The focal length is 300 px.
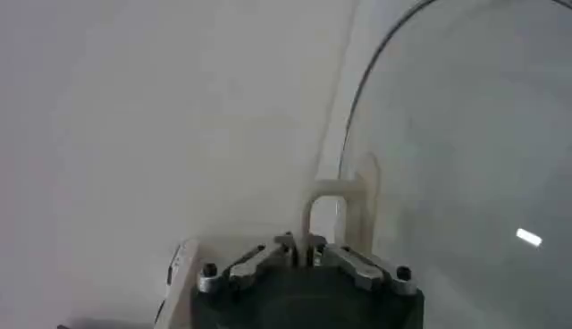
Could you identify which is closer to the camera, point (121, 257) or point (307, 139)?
point (307, 139)

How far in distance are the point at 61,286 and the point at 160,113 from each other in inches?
16.11

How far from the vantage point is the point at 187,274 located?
1.534 ft

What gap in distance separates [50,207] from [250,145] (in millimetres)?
383

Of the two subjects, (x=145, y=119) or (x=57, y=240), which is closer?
(x=145, y=119)

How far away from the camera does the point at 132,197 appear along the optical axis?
53.1 centimetres

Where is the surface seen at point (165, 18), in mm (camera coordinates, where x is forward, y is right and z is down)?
(450, -186, -230)

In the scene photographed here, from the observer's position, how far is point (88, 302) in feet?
1.93

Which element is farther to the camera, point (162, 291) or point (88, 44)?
point (162, 291)

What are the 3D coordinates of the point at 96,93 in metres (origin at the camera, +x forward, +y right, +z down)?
(0.477, -0.309, -0.122)

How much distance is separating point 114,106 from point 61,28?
13.2 cm

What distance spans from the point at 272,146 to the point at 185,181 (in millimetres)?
168

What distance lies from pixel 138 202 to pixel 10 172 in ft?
0.72

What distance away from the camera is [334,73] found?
483 millimetres

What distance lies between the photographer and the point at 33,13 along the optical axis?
43.7 cm

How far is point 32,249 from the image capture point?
0.55 m

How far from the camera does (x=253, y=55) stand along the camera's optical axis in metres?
0.47

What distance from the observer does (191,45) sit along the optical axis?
462 mm

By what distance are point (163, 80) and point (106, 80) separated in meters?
0.09

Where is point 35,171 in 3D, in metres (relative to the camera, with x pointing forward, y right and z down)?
(0.510, -0.438, 0.005)

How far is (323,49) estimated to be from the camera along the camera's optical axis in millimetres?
473
